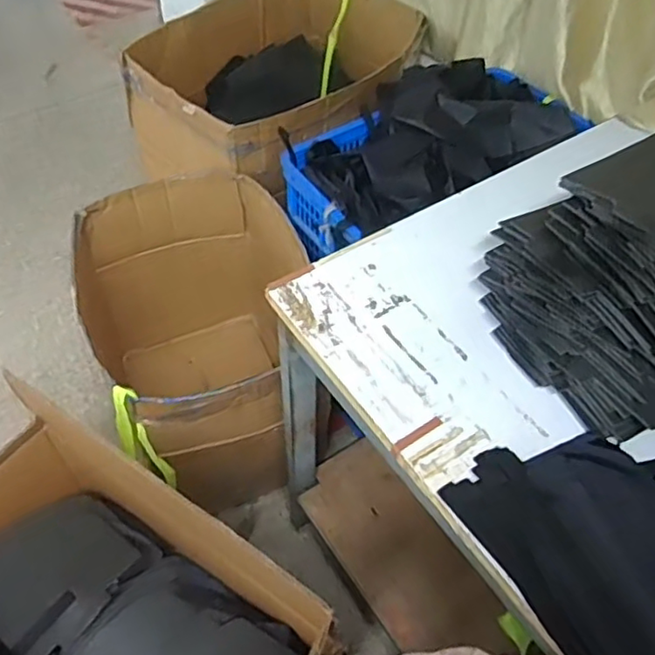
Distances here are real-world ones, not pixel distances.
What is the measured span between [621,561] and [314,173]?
0.79 m

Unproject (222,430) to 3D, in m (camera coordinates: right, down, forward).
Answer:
(-0.180, 0.176, 1.058)

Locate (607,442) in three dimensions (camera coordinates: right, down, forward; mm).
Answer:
(292, 120, 645)

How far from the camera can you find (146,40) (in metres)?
1.43

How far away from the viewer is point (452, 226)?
85.8 cm

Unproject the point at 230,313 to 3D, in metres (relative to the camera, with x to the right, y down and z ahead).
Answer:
(-0.236, -0.033, 1.513)

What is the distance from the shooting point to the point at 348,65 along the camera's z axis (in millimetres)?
1698

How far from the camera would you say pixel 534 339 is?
681mm

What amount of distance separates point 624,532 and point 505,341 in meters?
0.23

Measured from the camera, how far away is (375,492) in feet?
3.94

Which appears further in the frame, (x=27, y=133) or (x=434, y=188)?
(x=27, y=133)

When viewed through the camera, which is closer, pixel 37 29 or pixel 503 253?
pixel 503 253

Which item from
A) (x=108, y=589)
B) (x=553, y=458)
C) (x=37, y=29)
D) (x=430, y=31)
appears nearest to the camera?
(x=553, y=458)

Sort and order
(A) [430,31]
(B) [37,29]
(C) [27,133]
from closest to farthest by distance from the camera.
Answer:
(A) [430,31] → (C) [27,133] → (B) [37,29]

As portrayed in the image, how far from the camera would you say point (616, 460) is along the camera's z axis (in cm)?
63.4

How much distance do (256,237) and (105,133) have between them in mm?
905

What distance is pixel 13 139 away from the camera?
2.04 metres

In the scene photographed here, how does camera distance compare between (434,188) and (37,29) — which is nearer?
(434,188)

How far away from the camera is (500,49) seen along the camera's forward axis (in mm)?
1322

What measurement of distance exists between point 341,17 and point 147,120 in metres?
0.62

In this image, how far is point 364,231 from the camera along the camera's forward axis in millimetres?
1037

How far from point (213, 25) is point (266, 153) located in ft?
1.65

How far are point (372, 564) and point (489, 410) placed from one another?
1.835 feet
